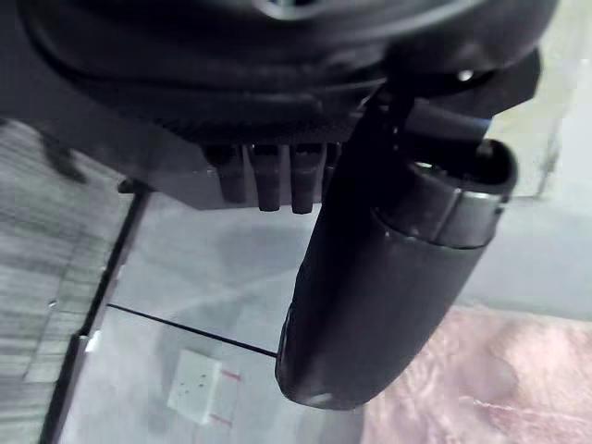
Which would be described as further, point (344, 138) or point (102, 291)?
point (102, 291)

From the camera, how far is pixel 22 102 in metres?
0.08

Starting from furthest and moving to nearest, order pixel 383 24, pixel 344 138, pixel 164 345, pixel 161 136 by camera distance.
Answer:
pixel 164 345, pixel 161 136, pixel 344 138, pixel 383 24

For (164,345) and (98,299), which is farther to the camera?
(98,299)

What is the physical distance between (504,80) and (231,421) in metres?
0.48

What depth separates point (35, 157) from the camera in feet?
1.97

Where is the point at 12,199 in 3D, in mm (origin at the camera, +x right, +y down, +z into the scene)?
(-616, -76, 577)

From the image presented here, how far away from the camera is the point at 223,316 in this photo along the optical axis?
18.66 inches

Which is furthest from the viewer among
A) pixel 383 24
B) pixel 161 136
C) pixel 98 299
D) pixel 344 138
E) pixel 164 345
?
pixel 98 299

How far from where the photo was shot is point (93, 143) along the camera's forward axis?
0.11 m

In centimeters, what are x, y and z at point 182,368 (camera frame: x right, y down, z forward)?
(-21.8, 22.8, 48.6)

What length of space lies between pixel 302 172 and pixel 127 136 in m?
0.07

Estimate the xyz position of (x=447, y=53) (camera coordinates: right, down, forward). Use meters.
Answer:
(0.021, -0.028, 0.043)

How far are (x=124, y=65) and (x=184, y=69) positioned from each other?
10mm

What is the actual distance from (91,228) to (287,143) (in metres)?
0.81

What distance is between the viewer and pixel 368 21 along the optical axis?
3.9 centimetres

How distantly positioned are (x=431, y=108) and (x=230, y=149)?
7.6 cm

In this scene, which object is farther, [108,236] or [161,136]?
[108,236]

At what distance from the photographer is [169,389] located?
19.24 inches

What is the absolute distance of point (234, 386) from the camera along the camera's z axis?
0.42 meters

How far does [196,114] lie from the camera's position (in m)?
0.06

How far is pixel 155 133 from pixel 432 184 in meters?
0.10

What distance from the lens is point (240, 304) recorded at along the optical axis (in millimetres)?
460
